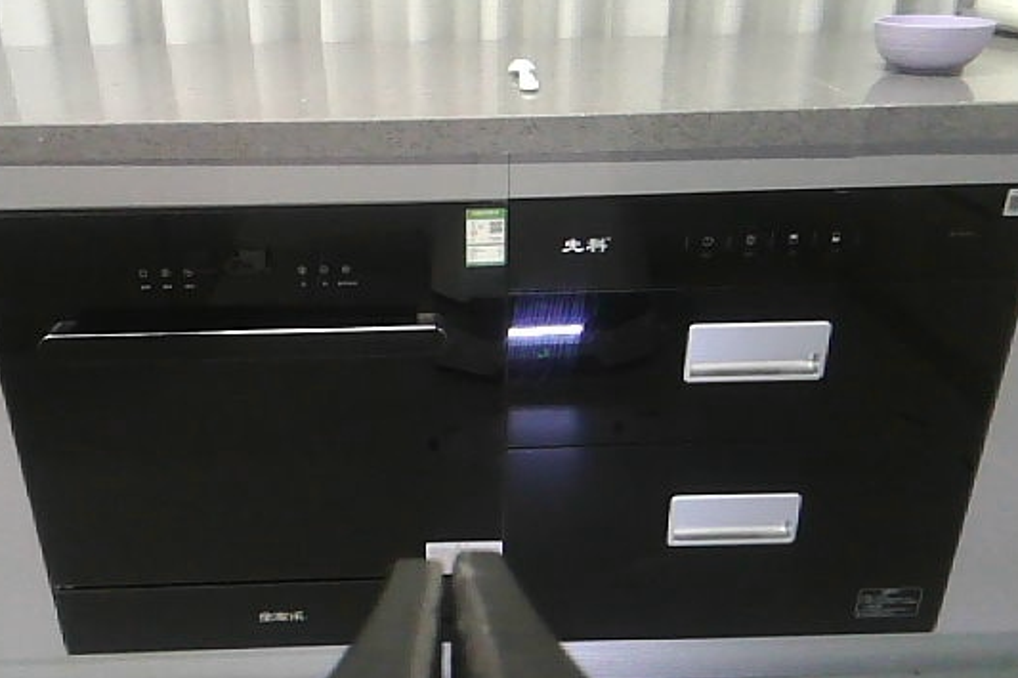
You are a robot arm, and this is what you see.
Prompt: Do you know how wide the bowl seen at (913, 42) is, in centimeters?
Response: 6.2

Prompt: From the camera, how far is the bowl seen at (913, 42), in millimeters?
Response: 1084

